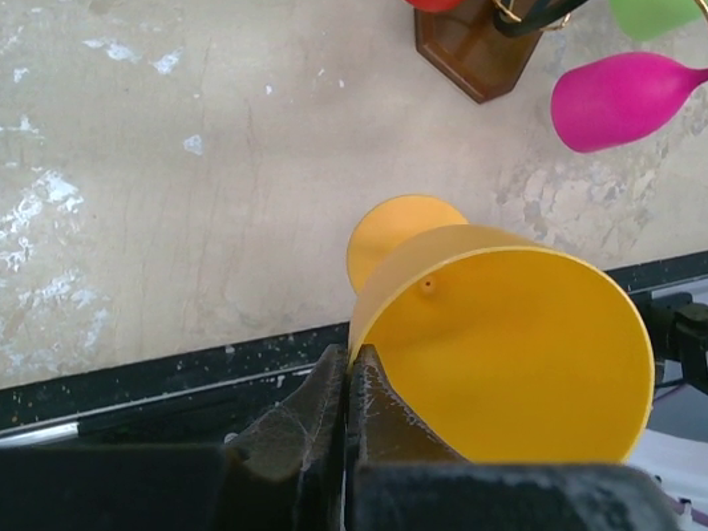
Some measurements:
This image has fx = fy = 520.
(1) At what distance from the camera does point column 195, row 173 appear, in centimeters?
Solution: Around 45.7 cm.
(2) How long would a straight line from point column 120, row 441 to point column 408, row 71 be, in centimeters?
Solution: Around 43.0 cm.
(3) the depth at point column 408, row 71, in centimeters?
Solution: Around 52.3 cm.
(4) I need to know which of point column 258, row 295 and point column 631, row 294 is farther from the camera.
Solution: Point column 631, row 294.
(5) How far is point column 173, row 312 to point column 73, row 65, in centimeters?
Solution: Around 21.4 cm.
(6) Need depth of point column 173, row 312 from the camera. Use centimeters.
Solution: Around 45.8 cm.
